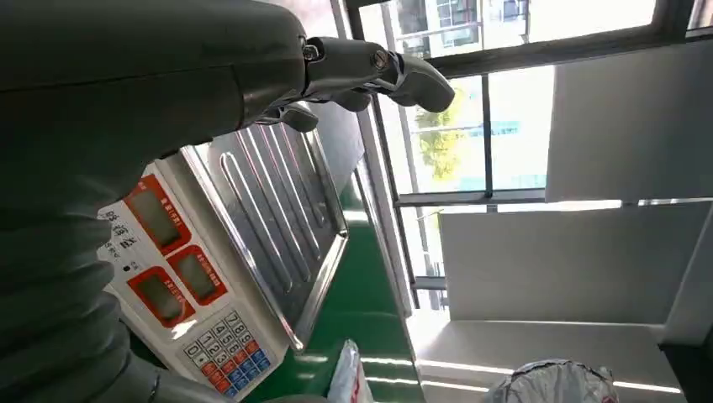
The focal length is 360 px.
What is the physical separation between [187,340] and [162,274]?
0.289ft

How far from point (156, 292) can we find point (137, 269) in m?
0.033

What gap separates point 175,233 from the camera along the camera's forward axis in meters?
0.355

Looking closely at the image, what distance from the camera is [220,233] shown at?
39.2 cm

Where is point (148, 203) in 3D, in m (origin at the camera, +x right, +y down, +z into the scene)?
(-0.200, -0.004, 0.332)

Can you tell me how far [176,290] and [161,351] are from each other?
6.9 cm

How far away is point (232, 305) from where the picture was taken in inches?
16.63

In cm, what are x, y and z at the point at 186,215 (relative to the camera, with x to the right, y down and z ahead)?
(-17.9, 0.8, 36.0)

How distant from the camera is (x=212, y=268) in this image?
39.3cm

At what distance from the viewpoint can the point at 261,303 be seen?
17.91 inches

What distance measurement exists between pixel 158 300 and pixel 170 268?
0.034 metres

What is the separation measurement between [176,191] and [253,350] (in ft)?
0.762

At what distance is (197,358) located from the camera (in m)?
0.406

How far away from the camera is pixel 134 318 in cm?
34.9

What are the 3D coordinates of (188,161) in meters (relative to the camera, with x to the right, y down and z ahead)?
(-0.171, -0.045, 0.350)

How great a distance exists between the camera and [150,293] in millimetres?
352

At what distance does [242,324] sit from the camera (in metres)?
0.440
